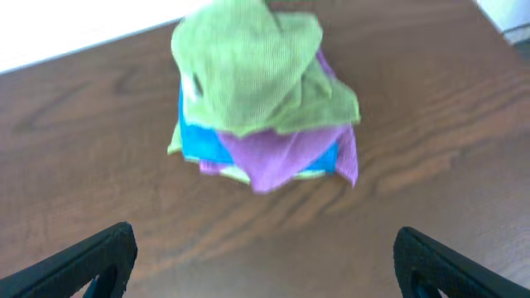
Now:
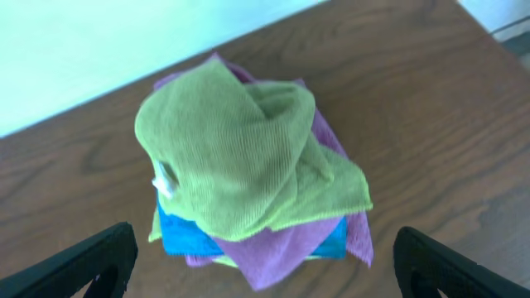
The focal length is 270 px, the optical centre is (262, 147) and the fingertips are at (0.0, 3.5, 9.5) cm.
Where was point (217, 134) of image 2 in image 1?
[242, 42]
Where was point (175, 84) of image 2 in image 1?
[211, 6]
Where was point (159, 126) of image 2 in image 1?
[193, 38]
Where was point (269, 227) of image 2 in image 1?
[275, 128]
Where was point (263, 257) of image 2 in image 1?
[266, 159]
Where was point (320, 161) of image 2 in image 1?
[321, 79]
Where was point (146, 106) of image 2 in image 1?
[183, 25]
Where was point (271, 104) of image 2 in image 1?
[288, 26]
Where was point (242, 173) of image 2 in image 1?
[259, 75]
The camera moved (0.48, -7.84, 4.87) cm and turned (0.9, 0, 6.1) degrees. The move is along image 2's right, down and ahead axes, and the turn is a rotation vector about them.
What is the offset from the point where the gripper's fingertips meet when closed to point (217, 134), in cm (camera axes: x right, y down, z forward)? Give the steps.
Match in image 1: (242, 42)
Lens distortion: small
With the camera's turn undone = (242, 42) rotated by (-0.9, 0, -6.1) degrees = (231, 50)
Shift in y = 50 - 134 = -84 px
Pixels from centre = 50 - 147 = -97 px
Depth = (focal length * move down - pixels from centre * move ahead) / shift = (270 * (-7.84) - (-97) * 4.87) / (-84) = (-2116.8 - (-472.39)) / (-84) = -1644.41 / (-84) = 19.6 cm
Right of the camera = (x - centre x) * depth / focal length = (217 - 262) * 19.6 / 270 = -3.3 cm
Down from the camera = (y - centre y) * depth / focal length = (134 - 147) * 19.6 / 270 = -0.9 cm
Offset = (right, down, depth) - fingertips = (-3.3, -0.9, 19.6) - (0.0, 3.5, 9.5) = (-3.3, -4.4, 10.1) cm
Is that point where the fingertips would close? no
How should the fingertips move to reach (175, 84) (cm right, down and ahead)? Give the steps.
Match in image 1: (211, 6)
Lens distortion: small
With the camera's turn undone = (211, 6) rotated by (-0.9, 0, -6.1) degrees = (197, 17)
Shift in y = 17 - 84 = -67 px
Pixels from centre = 17 - 147 = -130 px
Depth = (focal length * move down - pixels from centre * move ahead) / shift = (270 * (-7.84) - (-130) * 4.87) / (-67) = (-2116.8 - (-633.1)) / (-67) = -1483.7 / (-67) = 22.1 cm
Right of the camera = (x - centre x) * depth / focal length = (175 - 262) * 22.1 / 270 = -7.1 cm
Down from the camera = (y - centre y) * depth / focal length = (84 - 147) * 22.1 / 270 = -5.2 cm
Offset = (right, down, depth) - fingertips = (-7.1, -5.2, 22.1) - (0.0, 3.5, 9.5) = (-7.1, -8.7, 12.6) cm
Is that point where the fingertips would close? no
